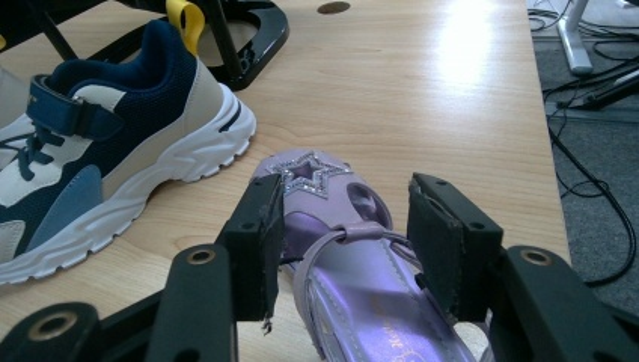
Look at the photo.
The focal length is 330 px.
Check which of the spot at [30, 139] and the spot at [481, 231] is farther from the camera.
spot at [30, 139]
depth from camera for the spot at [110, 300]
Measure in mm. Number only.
200
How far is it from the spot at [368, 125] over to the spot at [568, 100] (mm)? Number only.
1296
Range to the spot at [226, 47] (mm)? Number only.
325
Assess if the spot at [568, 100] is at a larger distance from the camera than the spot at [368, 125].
Yes.
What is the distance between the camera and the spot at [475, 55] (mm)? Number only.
334
